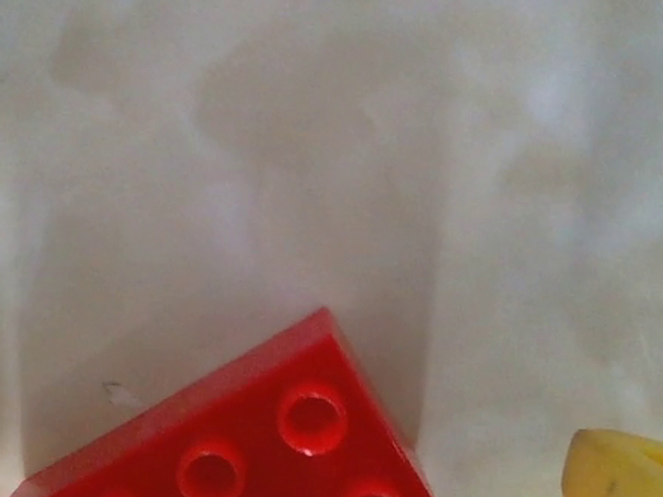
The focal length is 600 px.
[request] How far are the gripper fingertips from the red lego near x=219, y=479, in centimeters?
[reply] 1.4 centimeters
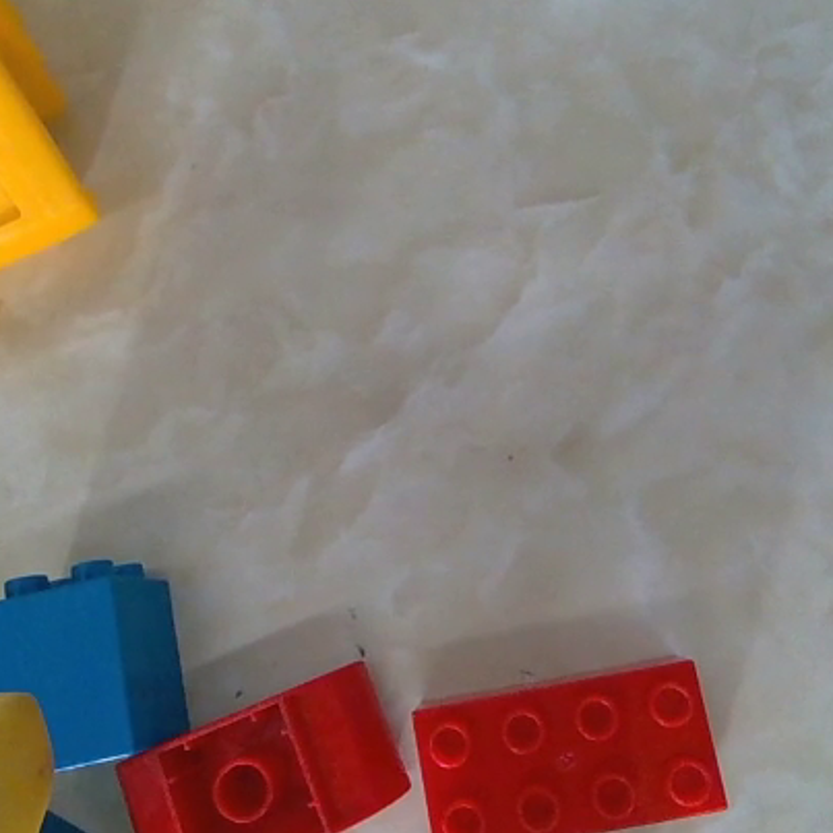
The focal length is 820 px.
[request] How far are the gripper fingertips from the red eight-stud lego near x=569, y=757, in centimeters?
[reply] 9.1 centimeters
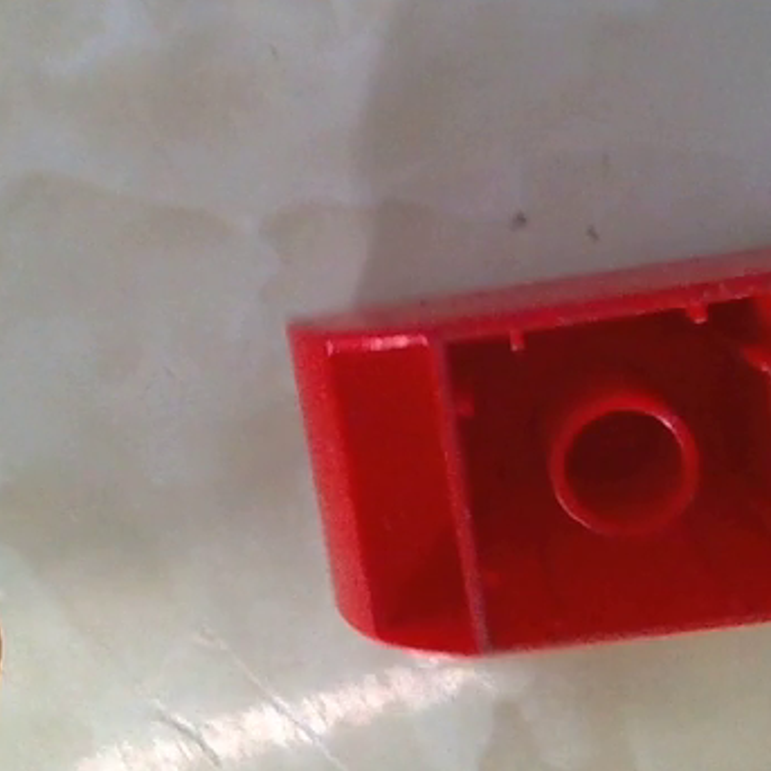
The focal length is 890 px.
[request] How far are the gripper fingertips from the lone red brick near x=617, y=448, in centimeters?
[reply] 3.0 centimeters
